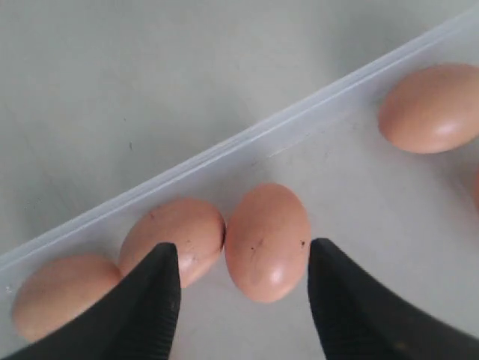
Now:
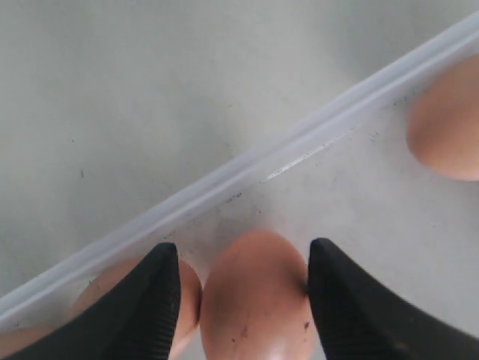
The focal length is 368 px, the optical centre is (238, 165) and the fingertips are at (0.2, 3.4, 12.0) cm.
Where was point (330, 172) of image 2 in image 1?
[322, 149]
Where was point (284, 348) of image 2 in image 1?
[287, 255]
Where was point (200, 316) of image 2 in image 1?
[225, 241]
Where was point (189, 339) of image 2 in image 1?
[215, 259]
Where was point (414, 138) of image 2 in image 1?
[383, 123]
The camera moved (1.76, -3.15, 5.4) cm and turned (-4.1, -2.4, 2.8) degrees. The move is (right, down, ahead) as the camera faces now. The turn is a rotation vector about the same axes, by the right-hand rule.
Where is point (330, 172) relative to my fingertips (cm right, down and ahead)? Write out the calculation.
Same point in image 1: (322, 149)
Lens distortion: small
Without the rotation = (322, 149) rotated by (4.1, 2.4, -2.8) degrees = (337, 118)
Disparity in y = 118 - 172 = -54 px
Pixels from centre = 118 - 165 = -47 px
Depth = (focal length × move down - pixels from centre × move ahead) / disparity = (368 × (-3.15) - (-47) × 5.4) / (-54) = (-1159.2 - (-253.8)) / (-54) = -905.4 / (-54) = 16.8 cm
Right of the camera = (x - centre x) × depth / focal length = (330 - 238) × 16.8 / 368 = 4.2 cm
Down from the camera = (y - centre y) × depth / focal length = (172 - 165) × 16.8 / 368 = 0.3 cm
From the fingertips = (right, down, depth) - fingertips = (4.2, 0.3, 16.8) - (0.2, 3.4, 12.0) = (4.0, -3.1, 4.8) cm
Between the fingers? no
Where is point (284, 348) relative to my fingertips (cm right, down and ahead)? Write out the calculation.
Same point in image 1: (287, 255)
Lens distortion: small
Without the rotation = (287, 255) rotated by (4.1, 2.4, -2.8) degrees = (306, 225)
Disparity in y = 225 - 348 = -123 px
Pixels from centre = 225 - 165 = 60 px
Depth = (focal length × move down - pixels from centre × move ahead) / disparity = (368 × (-3.15) - 60 × 5.4) / (-123) = (-1159.2 - 324) / (-123) = -1483.2 / (-123) = 12.1 cm
Right of the camera = (x - centre x) × depth / focal length = (284 - 238) × 12.1 / 368 = 1.5 cm
Down from the camera = (y - centre y) × depth / focal length = (348 - 165) × 12.1 / 368 = 6.0 cm
From the fingertips = (right, down, depth) - fingertips = (1.5, 6.0, 12.1) - (0.2, 3.4, 12.0) = (1.3, 2.6, 0.1) cm
Between the fingers? no
